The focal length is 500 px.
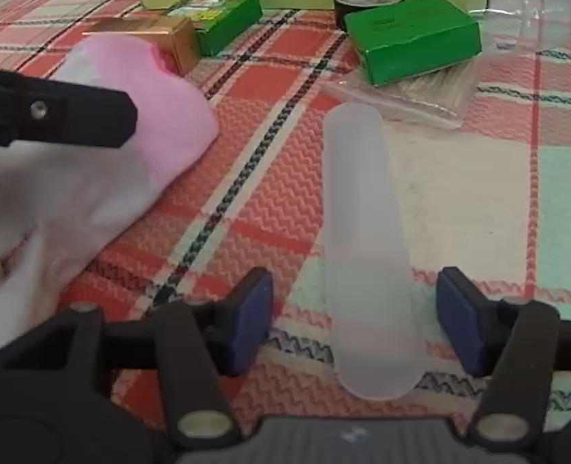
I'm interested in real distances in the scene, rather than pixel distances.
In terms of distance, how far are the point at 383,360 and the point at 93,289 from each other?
112 millimetres

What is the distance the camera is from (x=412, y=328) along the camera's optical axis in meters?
0.15

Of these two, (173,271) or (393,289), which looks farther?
(173,271)

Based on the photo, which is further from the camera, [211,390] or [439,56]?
[439,56]

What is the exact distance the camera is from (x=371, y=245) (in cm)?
17.0

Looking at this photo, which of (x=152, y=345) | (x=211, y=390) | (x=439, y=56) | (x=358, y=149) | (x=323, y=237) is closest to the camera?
(x=211, y=390)

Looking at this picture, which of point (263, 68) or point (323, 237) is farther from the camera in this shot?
point (263, 68)

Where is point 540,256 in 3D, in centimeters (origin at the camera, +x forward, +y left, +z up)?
(16.6, -9.1, -1.1)

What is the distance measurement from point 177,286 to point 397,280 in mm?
78

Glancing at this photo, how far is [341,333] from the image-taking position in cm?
15.4

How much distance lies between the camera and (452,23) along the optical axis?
0.23 metres

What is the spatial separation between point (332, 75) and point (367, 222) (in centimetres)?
12.3

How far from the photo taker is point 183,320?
9.2 cm

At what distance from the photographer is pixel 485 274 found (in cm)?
16.6

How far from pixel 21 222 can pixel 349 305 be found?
0.12 meters

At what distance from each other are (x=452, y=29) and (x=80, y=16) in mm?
341

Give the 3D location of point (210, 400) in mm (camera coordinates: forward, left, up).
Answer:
(68, 11, -24)

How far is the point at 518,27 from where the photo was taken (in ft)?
0.91

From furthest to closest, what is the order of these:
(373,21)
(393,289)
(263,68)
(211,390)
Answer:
(263,68), (373,21), (393,289), (211,390)

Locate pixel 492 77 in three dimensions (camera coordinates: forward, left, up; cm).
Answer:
(24.8, -11.1, 8.2)

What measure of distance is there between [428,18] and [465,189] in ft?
0.35

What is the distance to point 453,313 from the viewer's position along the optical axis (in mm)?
122

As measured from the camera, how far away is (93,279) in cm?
19.0
